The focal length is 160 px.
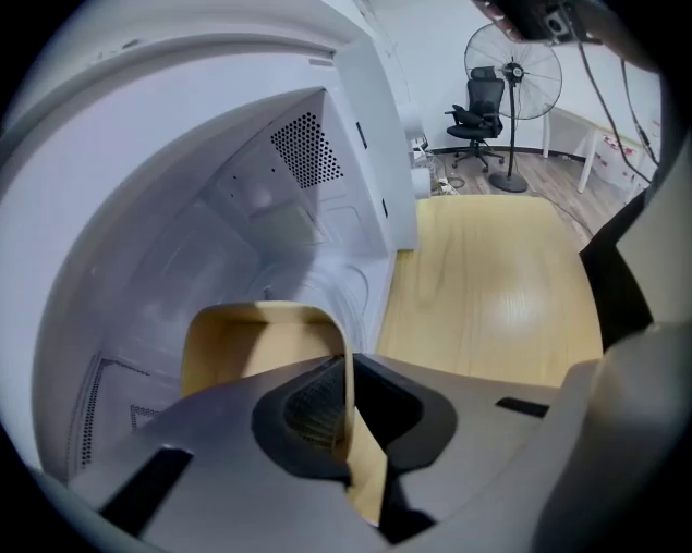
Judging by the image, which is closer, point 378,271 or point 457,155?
point 378,271

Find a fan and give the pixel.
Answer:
[513,81]

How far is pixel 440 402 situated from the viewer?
5.0 centimetres

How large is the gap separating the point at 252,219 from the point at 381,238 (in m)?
0.18

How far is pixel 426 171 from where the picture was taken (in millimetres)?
170

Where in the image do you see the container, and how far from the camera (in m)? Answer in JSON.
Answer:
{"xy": [249, 342], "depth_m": 0.142}

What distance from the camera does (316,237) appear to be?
0.21 metres

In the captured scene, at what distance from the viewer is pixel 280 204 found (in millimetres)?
178

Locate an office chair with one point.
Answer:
(477, 108)

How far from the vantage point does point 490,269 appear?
18.3cm

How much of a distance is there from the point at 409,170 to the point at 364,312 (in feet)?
0.52

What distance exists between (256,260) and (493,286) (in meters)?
0.38

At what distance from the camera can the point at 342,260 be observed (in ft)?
0.73

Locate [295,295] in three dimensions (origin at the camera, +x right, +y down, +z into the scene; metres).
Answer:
(-0.070, 0.027, 0.225)

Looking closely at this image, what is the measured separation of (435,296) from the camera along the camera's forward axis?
19.8 centimetres

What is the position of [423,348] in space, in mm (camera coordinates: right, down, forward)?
(91, 85, 173)

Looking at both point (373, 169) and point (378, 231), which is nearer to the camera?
point (373, 169)

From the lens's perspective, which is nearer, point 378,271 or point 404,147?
point 404,147

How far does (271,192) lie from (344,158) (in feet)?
0.32

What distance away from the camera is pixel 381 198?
168 millimetres
